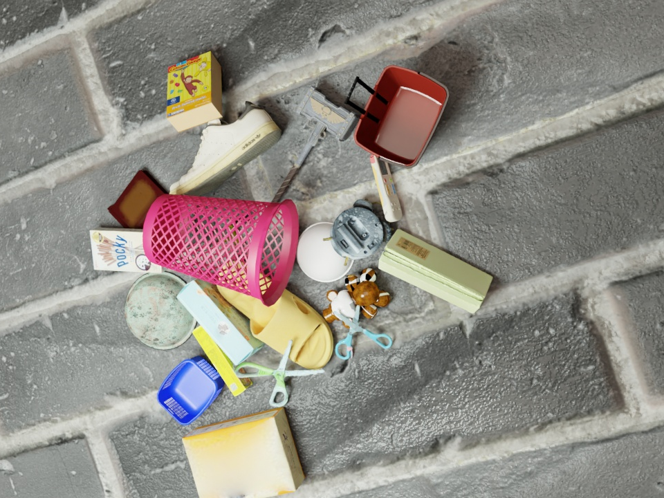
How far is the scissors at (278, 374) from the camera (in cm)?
116.1
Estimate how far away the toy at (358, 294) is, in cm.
112.7
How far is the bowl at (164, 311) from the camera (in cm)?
123.2
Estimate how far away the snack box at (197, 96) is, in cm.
114.4
